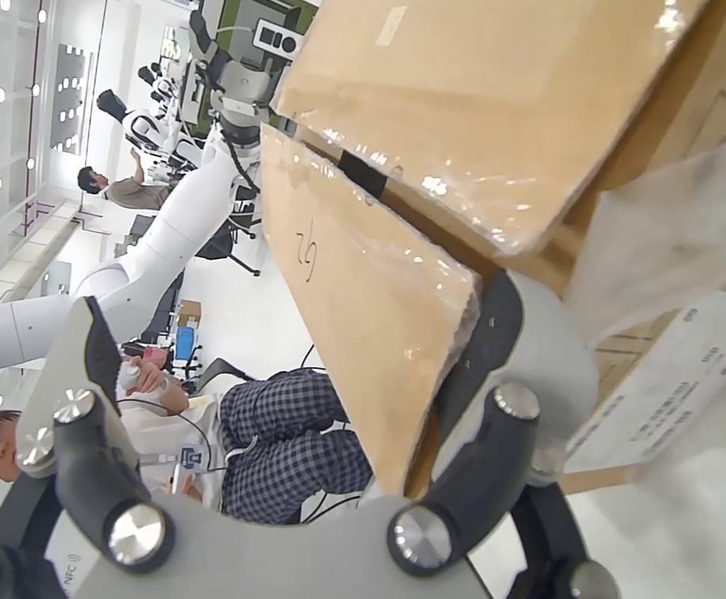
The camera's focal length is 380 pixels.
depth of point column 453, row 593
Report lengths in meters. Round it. 0.06m
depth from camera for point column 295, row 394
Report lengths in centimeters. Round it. 92cm
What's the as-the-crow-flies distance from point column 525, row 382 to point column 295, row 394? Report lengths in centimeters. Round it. 89cm
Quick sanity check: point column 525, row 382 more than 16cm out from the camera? No
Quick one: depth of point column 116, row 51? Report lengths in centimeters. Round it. 482cm
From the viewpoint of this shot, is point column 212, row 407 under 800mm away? No
